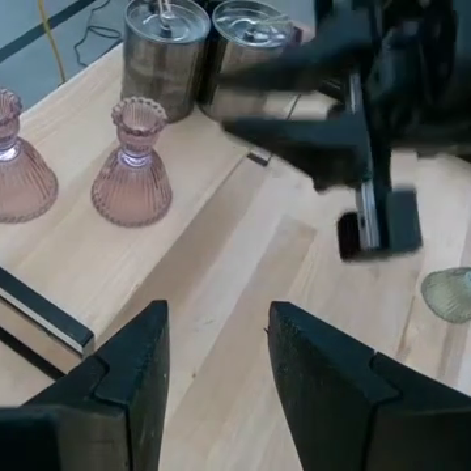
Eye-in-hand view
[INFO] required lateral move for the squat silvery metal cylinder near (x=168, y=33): left
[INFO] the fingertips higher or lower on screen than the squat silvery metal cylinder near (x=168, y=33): lower
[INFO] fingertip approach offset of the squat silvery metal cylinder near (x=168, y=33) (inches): 12
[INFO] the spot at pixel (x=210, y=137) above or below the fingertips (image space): above
